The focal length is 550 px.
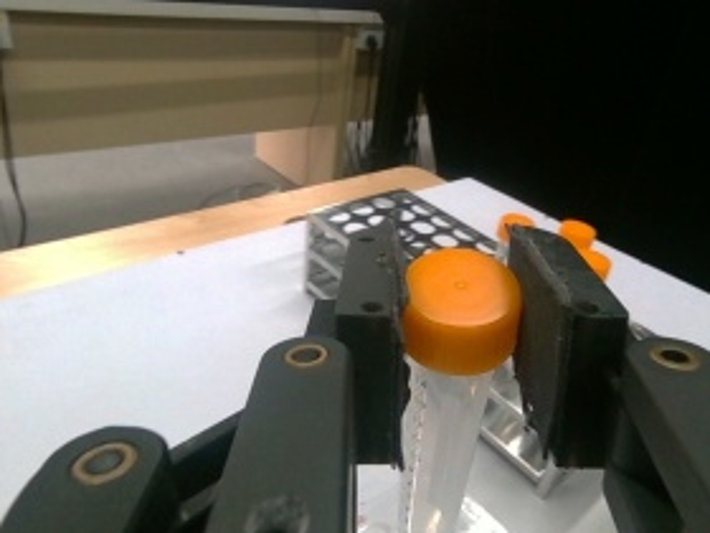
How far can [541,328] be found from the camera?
0.086 m

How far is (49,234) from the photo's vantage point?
176.5 centimetres

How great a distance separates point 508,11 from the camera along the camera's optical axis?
4.299ft

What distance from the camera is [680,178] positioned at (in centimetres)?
104.9

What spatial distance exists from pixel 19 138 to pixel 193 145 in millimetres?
1118

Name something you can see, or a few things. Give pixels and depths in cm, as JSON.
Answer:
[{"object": "orange cap", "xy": [462, 310], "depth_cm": 9.3}, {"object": "orange-capped tube", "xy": [445, 379], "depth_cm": 9.9}]

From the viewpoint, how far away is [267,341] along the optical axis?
1.326ft

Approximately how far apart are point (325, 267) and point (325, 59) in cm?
152.1

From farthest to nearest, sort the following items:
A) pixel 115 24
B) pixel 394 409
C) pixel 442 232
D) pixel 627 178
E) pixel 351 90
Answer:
pixel 351 90
pixel 115 24
pixel 627 178
pixel 442 232
pixel 394 409

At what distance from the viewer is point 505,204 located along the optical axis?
66.4cm

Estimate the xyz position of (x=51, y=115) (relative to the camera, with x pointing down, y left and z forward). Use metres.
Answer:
(-0.385, 0.768, 1.458)

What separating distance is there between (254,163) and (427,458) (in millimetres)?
2401

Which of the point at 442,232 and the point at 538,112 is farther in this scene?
the point at 538,112

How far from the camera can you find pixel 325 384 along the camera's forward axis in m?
0.067

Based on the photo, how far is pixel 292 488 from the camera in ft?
0.171

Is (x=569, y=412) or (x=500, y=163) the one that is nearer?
(x=569, y=412)

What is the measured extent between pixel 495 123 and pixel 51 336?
1267 millimetres

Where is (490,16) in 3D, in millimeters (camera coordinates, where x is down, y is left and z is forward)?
(-631, -344, 1360)
